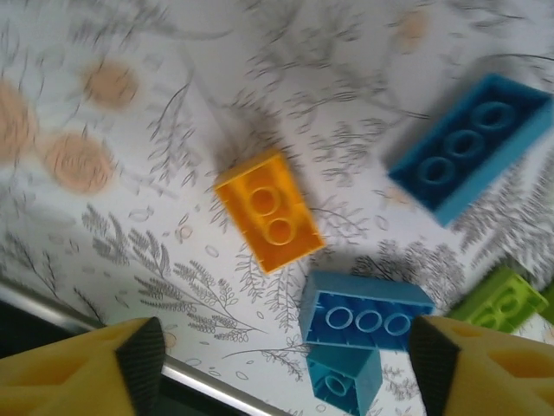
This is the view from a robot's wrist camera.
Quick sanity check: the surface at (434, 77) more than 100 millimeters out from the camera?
Yes.
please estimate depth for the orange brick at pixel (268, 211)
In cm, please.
14.7
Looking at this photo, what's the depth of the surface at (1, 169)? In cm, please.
15.1
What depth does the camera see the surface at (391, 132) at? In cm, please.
16.3
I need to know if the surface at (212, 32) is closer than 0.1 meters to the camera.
No.
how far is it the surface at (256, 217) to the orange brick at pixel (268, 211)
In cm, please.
0.7
